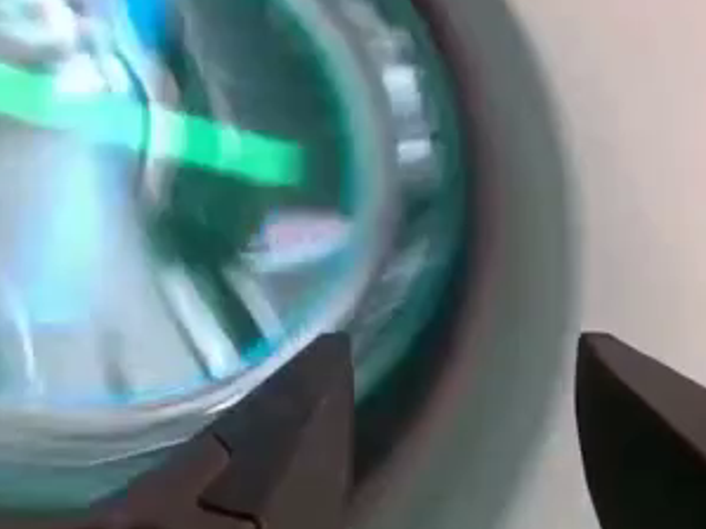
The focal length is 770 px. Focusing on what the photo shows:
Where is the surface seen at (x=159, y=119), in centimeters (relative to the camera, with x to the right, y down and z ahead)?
(-4.3, -3.2, 17.3)

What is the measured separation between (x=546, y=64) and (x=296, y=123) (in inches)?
4.45

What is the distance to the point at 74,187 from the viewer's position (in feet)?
0.53

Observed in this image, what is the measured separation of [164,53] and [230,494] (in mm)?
138

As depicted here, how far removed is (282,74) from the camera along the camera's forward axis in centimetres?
18.7

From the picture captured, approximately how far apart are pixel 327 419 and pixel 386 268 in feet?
0.30

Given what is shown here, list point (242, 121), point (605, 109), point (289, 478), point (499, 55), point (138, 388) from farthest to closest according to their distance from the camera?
point (605, 109) → point (499, 55) → point (242, 121) → point (138, 388) → point (289, 478)

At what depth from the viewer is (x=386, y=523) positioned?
14.5 centimetres

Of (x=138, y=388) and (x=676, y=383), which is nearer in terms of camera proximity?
(x=676, y=383)

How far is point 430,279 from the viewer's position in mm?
173

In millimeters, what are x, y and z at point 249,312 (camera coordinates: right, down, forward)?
(-21, 10, 163)

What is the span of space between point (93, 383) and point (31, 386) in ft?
0.04

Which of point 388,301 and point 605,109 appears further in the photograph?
point 605,109

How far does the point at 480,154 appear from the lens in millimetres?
192

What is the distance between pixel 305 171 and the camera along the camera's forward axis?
0.590 feet

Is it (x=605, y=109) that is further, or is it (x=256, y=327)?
(x=605, y=109)

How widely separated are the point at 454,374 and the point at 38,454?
82 mm

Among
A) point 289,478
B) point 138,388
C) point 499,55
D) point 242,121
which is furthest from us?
point 499,55

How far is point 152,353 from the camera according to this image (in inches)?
6.05

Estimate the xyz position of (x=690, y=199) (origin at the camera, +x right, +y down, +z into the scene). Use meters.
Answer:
(0.116, -0.022, 0.257)

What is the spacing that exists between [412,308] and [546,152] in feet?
0.20

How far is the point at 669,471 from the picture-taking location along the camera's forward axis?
0.07 m

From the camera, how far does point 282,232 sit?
0.565 ft
